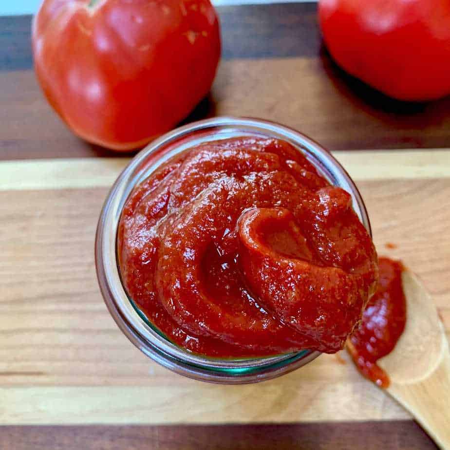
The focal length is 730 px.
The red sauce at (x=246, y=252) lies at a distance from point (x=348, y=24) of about one hundred twenty-two millimetres.
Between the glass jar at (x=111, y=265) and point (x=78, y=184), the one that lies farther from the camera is point (x=78, y=184).
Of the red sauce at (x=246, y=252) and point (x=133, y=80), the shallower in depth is the red sauce at (x=246, y=252).
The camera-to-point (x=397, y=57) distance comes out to two hundred seventy-three millimetres.
